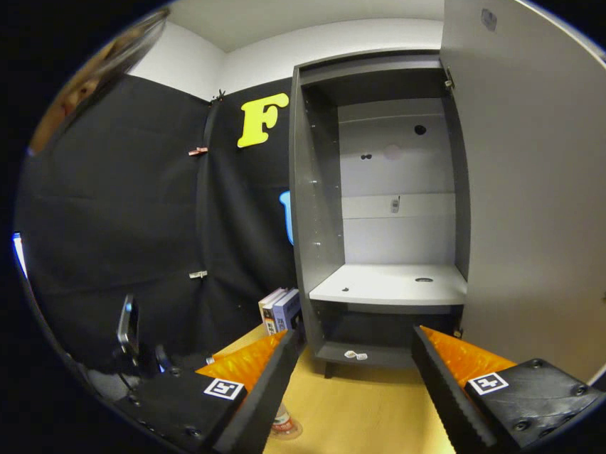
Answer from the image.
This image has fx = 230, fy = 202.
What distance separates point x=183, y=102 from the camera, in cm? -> approximately 97.7cm
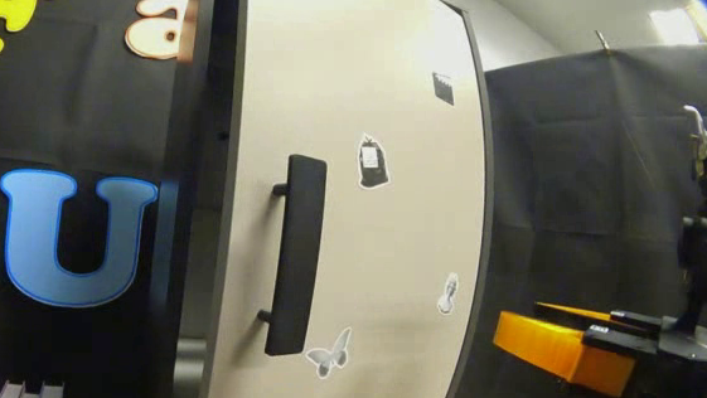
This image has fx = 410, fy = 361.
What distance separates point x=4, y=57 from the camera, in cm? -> approximately 56.7cm
